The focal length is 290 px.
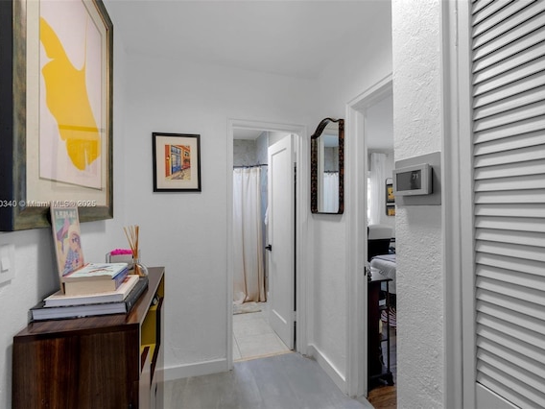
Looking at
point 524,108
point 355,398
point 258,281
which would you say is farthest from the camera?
point 258,281

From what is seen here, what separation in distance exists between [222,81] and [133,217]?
1.36 m

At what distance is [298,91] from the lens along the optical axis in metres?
2.70

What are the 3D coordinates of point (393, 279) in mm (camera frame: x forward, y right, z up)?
(3353, 1445, -894)

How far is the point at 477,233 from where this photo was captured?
0.80 meters

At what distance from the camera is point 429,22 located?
95 centimetres

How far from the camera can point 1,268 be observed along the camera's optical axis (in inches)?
27.4

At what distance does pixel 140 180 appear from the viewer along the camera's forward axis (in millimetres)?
2316

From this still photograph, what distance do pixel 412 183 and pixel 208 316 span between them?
2045 mm

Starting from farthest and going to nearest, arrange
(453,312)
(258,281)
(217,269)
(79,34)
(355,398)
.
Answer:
(258,281), (217,269), (355,398), (79,34), (453,312)

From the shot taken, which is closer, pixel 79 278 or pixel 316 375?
pixel 79 278

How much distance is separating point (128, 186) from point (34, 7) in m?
1.59

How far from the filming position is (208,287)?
8.04 feet

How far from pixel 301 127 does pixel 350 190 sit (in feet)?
3.07

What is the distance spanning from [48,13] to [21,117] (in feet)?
1.30

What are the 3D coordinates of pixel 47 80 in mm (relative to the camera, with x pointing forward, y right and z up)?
(904, -695, 384)

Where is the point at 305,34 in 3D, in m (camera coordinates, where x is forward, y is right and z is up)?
(2.04, 0.24, 1.22)

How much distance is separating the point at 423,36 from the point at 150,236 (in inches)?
86.6

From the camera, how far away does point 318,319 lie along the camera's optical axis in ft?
8.44

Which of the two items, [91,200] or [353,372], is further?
[353,372]

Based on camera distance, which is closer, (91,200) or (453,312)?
(453,312)

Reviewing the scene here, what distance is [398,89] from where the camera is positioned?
3.63 feet

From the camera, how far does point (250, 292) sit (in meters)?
4.26
